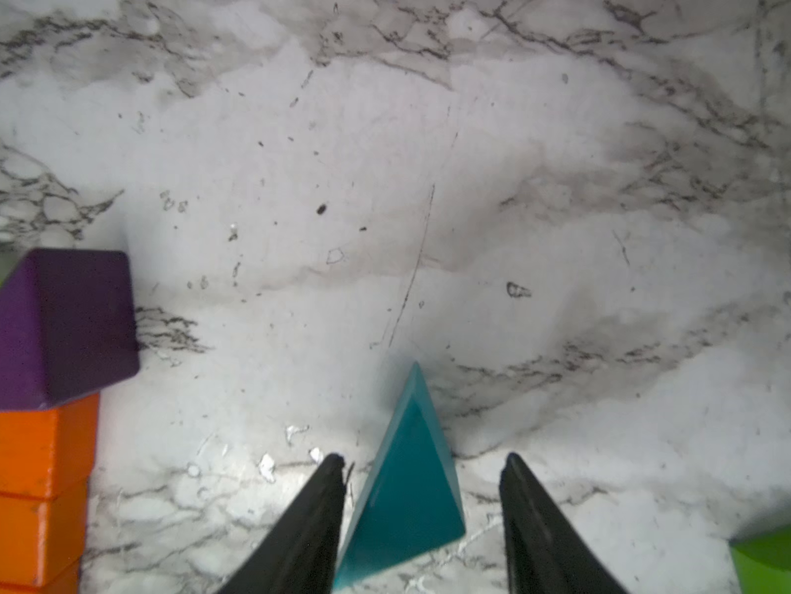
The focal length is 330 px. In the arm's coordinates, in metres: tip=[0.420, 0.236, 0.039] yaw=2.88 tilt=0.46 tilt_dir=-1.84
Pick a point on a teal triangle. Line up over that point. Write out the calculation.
Teal triangle: pixel (408, 512)
Going straight down, the gripper lands at: (428, 481)
Gap right in the picture ≈ -0.005 m
Gap up in the picture ≈ -0.004 m
Picture right, in the arm's axes = (cos(yaw), sin(yaw)) = (cos(2.88), sin(2.88)) = (-0.966, 0.259)
Picture up, in the arm's axes = (-sin(yaw), cos(yaw)) = (-0.259, -0.966)
Move = gap right · picture right + gap up · picture up = -0.005 · (-0.966, 0.259) + (-0.004) · (-0.259, -0.966) = (0.006, 0.003) m
New position = tip + move = (0.420, 0.236) + (0.006, 0.003) = (0.426, 0.239) m
Distance to move = √(0.006² + 0.003²) = 0.007 m
Lined up before moving (within 0.02 m)? 0.007 < 0.02, so yes
